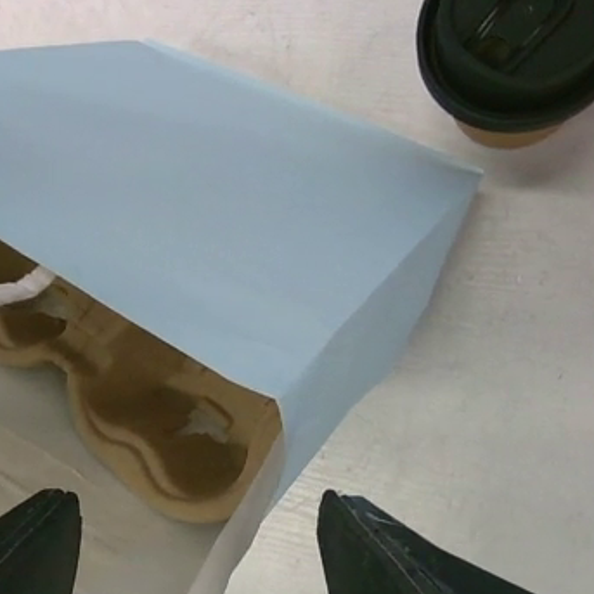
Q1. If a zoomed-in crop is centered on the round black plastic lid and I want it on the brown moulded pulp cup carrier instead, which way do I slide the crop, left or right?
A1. left

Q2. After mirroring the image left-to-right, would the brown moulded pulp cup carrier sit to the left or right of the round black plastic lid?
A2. right

